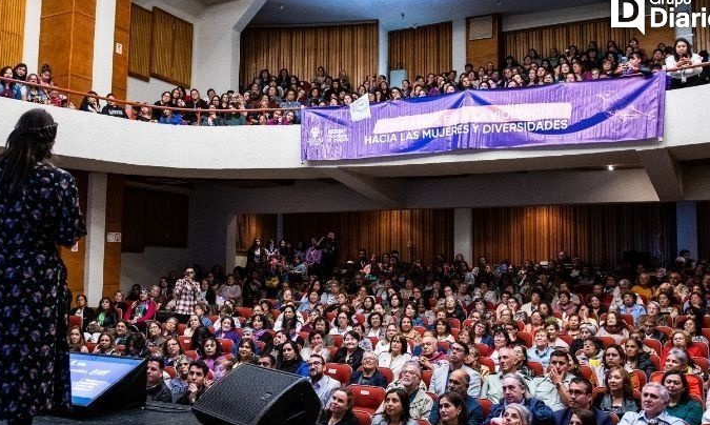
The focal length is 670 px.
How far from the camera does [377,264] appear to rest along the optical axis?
9938 millimetres

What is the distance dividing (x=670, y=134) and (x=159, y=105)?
6397 millimetres

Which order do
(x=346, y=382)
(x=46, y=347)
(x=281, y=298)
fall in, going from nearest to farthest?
(x=46, y=347) → (x=346, y=382) → (x=281, y=298)

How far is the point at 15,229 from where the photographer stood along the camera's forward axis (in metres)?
1.82

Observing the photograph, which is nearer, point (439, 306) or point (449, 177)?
point (439, 306)

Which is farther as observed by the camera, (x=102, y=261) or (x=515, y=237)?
(x=515, y=237)

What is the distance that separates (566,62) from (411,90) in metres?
1.97

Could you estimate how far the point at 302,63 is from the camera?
12548 mm

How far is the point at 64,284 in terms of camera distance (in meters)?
1.93

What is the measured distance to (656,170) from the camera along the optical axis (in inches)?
293

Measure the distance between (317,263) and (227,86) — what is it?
3.51 meters

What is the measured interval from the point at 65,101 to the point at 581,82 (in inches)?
238

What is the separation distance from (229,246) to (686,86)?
764 cm

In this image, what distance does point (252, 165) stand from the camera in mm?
8785

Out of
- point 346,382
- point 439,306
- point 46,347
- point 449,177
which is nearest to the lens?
point 46,347

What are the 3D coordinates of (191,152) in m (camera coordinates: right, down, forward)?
(-2.21, -0.82, 8.92)

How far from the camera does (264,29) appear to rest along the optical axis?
12674 mm

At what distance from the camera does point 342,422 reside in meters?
3.55

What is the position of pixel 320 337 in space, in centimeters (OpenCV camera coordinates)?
(-31, 111, 591)

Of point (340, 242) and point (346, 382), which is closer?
point (346, 382)

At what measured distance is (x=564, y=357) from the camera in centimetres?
430

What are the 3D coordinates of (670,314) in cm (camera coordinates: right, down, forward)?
(277, 90, 600)

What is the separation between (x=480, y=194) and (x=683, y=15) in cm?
430
